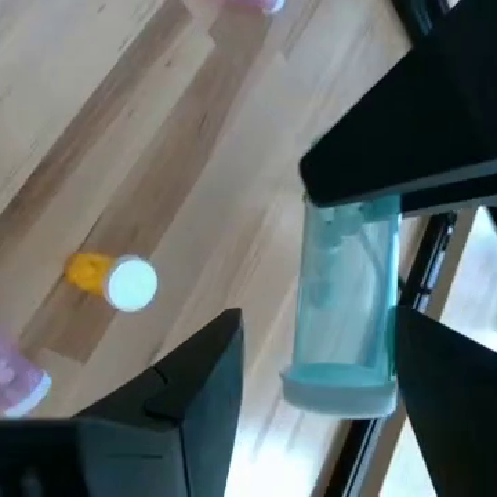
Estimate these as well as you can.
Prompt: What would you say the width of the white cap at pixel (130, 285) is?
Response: around 2.6 cm

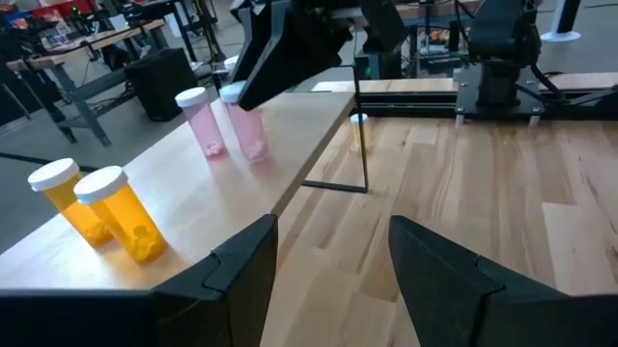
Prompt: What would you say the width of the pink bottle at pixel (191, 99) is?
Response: around 2.2 cm

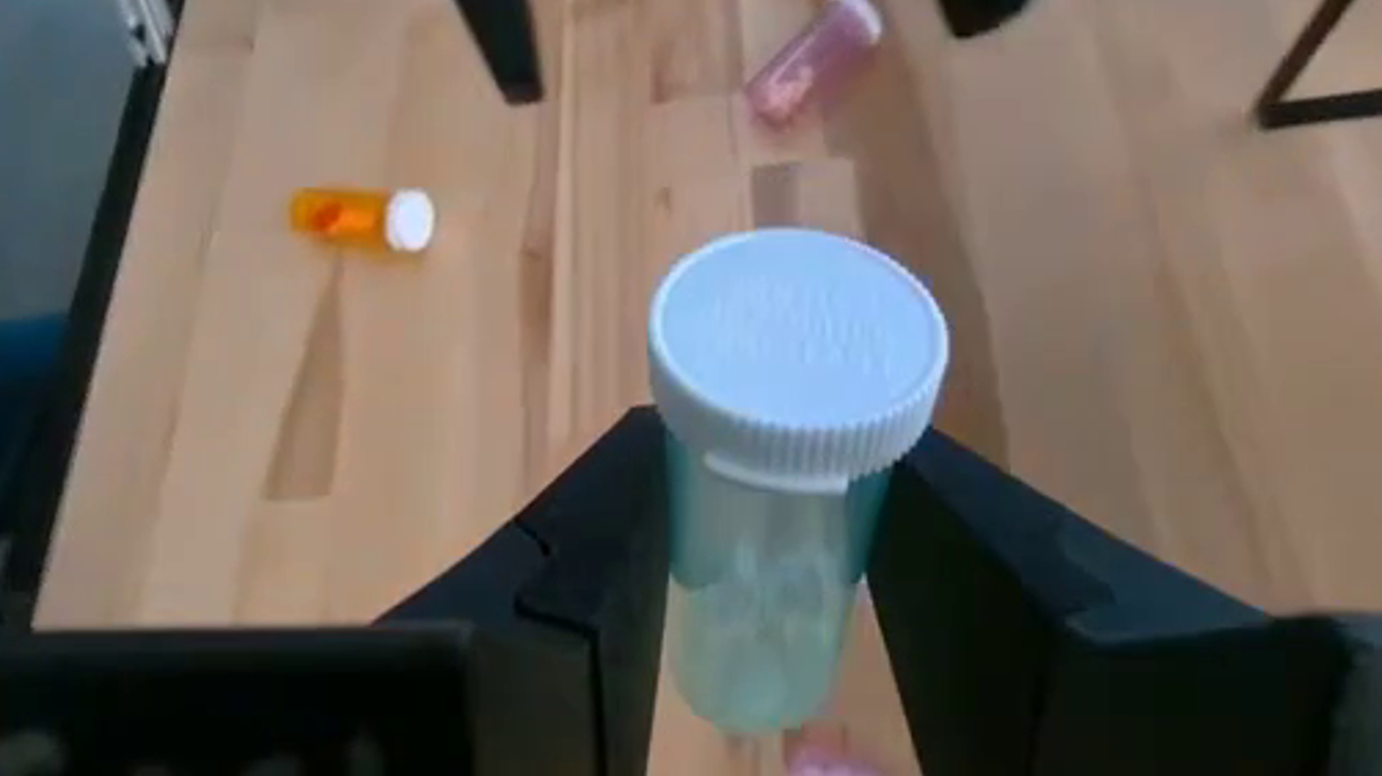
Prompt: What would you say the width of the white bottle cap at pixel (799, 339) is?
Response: around 2.7 cm

